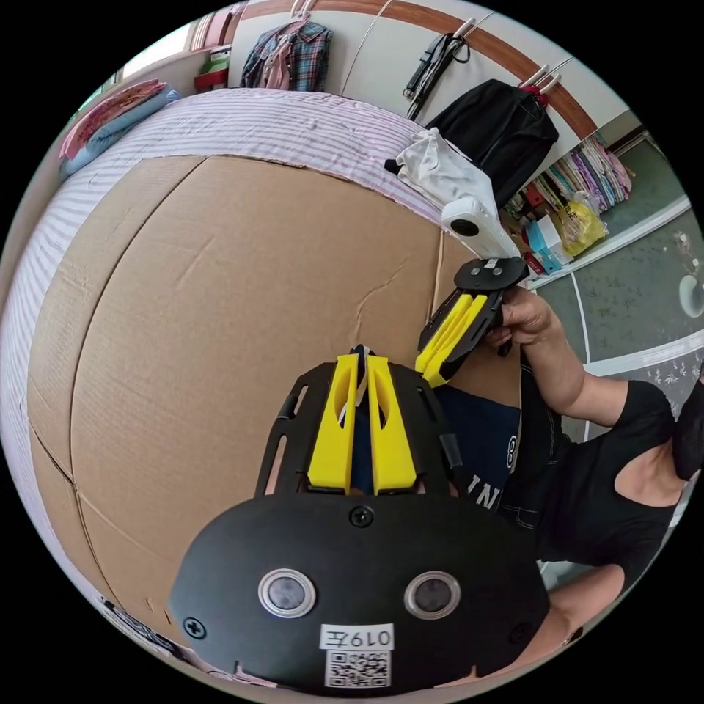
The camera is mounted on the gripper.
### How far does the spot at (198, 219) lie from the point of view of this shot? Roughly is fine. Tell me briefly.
I'd say 23 centimeters.

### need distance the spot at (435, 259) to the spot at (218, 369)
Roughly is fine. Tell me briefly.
They're about 40 centimeters apart.

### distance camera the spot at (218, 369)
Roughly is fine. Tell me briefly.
Its depth is about 21 centimeters.

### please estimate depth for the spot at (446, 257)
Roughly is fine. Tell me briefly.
36 centimeters, roughly.

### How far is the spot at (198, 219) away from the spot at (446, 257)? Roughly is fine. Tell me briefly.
The distance is about 45 centimeters.

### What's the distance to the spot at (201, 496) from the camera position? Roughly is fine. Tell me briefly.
About 18 centimeters from the camera.

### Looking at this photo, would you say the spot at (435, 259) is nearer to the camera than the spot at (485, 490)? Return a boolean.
false

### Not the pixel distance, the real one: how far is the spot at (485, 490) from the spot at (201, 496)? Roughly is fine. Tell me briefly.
Straight line: 39 centimeters.

